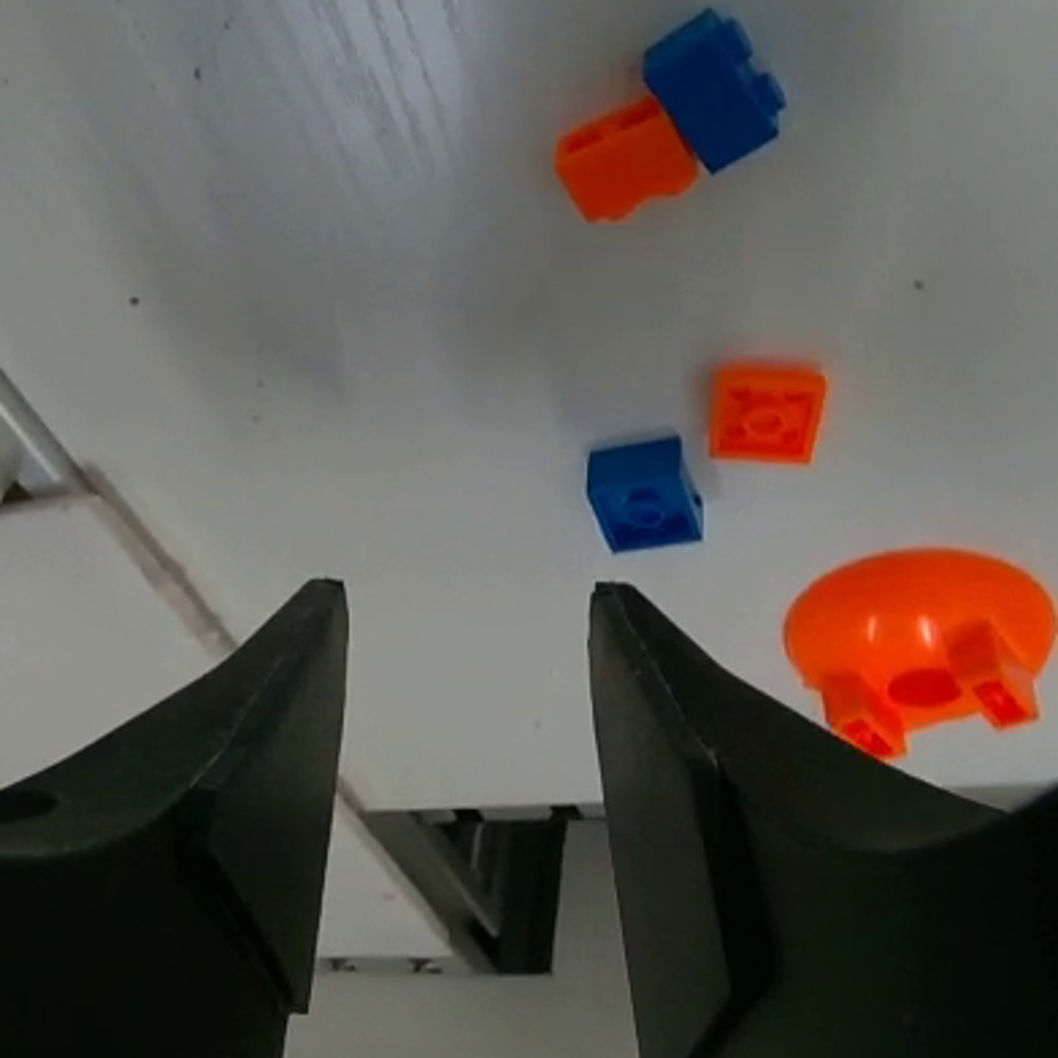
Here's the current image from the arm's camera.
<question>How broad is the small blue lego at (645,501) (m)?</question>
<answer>Around 0.017 m across.</answer>
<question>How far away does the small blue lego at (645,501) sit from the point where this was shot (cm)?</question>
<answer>It's about 17.2 cm away.</answer>
